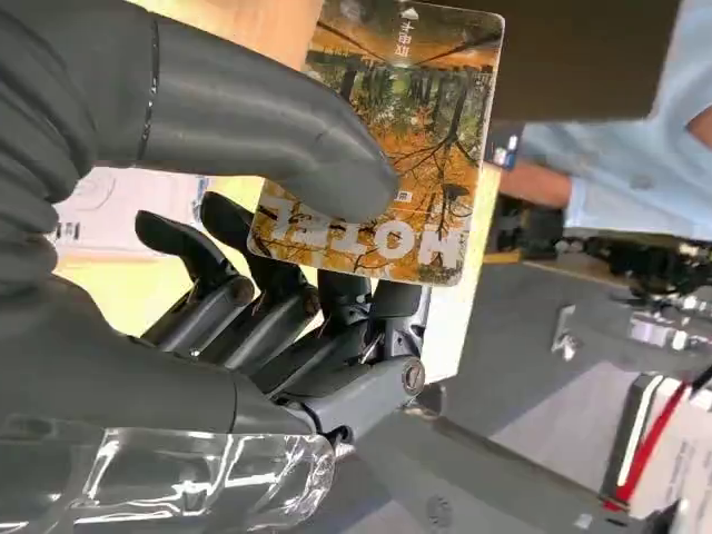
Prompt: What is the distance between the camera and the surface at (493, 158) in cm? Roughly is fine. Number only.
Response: 62

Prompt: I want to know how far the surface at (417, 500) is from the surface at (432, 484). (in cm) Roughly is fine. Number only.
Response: 8

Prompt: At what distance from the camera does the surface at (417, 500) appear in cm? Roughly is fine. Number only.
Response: 139

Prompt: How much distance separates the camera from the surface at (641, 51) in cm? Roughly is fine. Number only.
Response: 24

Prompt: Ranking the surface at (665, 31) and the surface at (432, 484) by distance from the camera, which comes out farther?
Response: surface at (432, 484)

